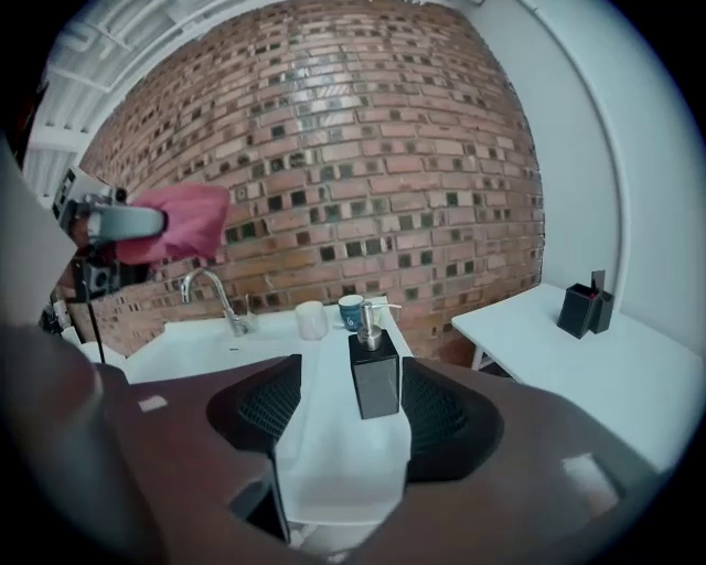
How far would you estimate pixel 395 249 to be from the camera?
0.512 meters

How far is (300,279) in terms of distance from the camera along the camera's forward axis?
52.3 cm

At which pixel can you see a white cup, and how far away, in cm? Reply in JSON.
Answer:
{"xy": [312, 320], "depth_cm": 43.9}

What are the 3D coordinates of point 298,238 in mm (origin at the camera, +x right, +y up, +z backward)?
(-166, 115, -489)

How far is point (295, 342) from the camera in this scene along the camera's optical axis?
0.451 metres

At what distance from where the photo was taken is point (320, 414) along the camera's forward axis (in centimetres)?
25.8

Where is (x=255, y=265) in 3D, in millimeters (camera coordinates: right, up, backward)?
(-321, 36, -503)

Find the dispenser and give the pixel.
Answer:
[376, 369]

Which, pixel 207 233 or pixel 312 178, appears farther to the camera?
pixel 312 178

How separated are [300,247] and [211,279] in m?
0.375

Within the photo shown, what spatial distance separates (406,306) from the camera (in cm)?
56.5

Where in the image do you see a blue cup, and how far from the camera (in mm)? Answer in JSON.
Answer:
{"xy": [353, 310], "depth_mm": 443}

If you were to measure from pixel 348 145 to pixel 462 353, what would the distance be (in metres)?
0.947

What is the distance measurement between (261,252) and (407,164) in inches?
21.07

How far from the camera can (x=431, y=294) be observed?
0.558 metres

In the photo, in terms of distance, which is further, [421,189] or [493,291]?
[493,291]

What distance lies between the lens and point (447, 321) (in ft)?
1.949

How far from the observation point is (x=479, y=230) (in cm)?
50.5

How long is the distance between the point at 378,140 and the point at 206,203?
20.01 inches

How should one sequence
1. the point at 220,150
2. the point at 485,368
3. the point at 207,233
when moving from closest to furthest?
1. the point at 207,233
2. the point at 220,150
3. the point at 485,368
